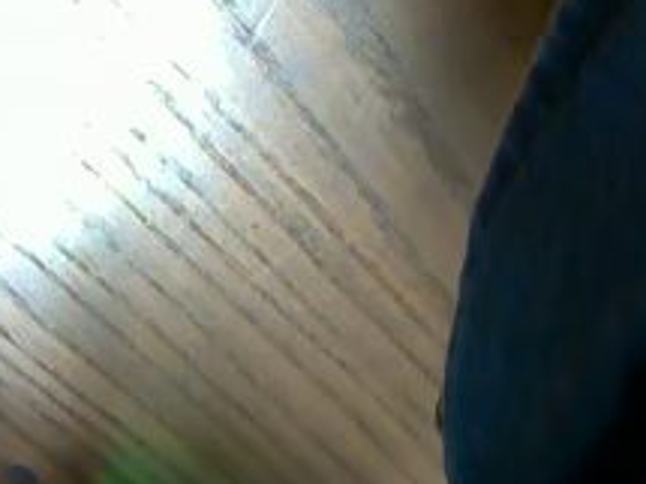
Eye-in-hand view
Prompt: Tell me how far it is between pixel (7, 395) and pixel (49, 476). (Unit: metres)
Response: Roughly 0.02 m in a straight line.

Prompt: Tell me how far it is between pixel (139, 49) and pixel (49, 365). (Unit: metres)
Response: Roughly 0.06 m in a straight line.

Prompt: Tell me how far it is between pixel (40, 344) and pixel (136, 455). (Unit: metres)
Response: Roughly 0.03 m in a straight line.

Prompt: How far back from the lens is pixel (40, 344)? (Unit: metres)
Response: 0.18 m.

